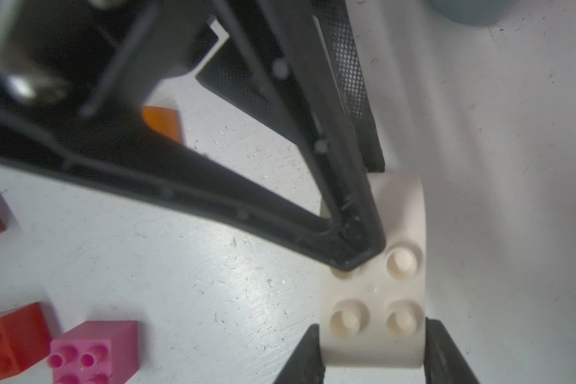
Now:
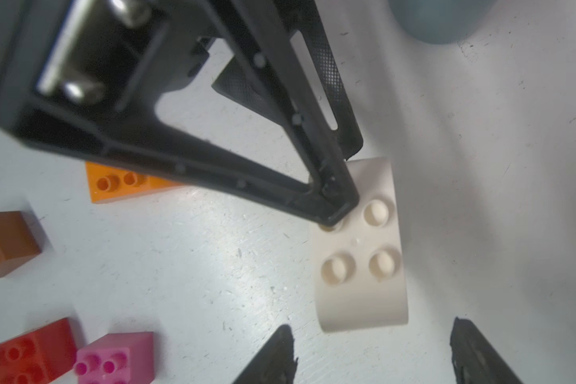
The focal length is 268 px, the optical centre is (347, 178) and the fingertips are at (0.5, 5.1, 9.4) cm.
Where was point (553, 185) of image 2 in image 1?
[570, 189]
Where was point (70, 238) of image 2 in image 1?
[39, 215]
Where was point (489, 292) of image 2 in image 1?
[494, 295]
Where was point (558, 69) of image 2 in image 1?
out of view
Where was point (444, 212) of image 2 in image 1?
[456, 211]
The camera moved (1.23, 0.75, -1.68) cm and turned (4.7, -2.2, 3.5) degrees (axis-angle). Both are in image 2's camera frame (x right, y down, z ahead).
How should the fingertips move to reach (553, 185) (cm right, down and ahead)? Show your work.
Same point in image 1: (570, 189)
Lens distortion: small
Corrected for the turn = (570, 189) rotated by (-4.7, 2.2, -3.5) degrees = (590, 197)
Parallax in x = 590 - 553 = 37 px
Pixels from centre = 590 - 347 = 243 px
Depth = (focal length * move right - pixels from centre * move ahead) / parallax = (268 * 1.23 - 243 * (-1.68)) / 37 = (329.64 - (-408.24)) / 37 = 737.88 / 37 = 19.9 cm
Right of the camera: about 15.2 cm
Down from the camera: about 0.4 cm
Offset = (right, down, depth) - fingertips = (15.2, 0.4, 19.9) - (0.5, 5.1, 9.4) = (14.7, -4.7, 10.5) cm
Would the fingertips close on that exact spot? no
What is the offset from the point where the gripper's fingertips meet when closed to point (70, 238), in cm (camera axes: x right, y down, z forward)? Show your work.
Same point in image 1: (39, 215)
Lens distortion: small, but non-square pixels can throw off triangulation
Depth by eye: about 18.2 cm
Right of the camera: about -19.1 cm
Down from the camera: about 3.8 cm
Offset = (right, down, depth) - fingertips = (-19.1, 3.8, 18.2) - (0.5, 5.1, 9.4) = (-19.6, -1.3, 8.8) cm
Would the fingertips close on that exact spot? no
